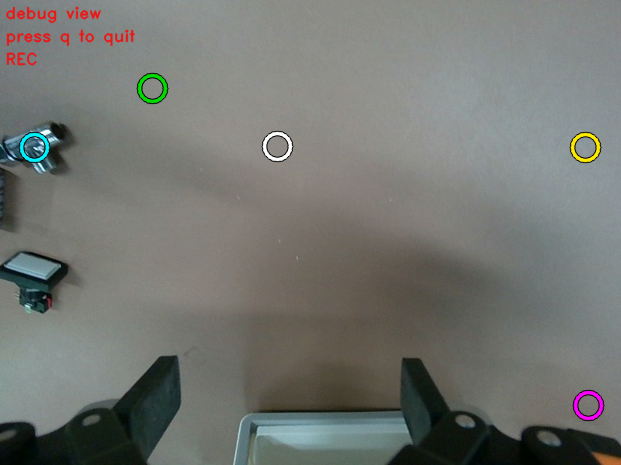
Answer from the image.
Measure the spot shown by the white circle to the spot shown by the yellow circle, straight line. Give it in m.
0.284 m.
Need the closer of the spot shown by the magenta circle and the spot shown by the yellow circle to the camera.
The spot shown by the yellow circle.
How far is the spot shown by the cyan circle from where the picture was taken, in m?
0.328 m.
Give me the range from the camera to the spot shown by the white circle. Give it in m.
0.344 m.
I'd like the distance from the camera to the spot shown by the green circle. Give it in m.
0.325 m.
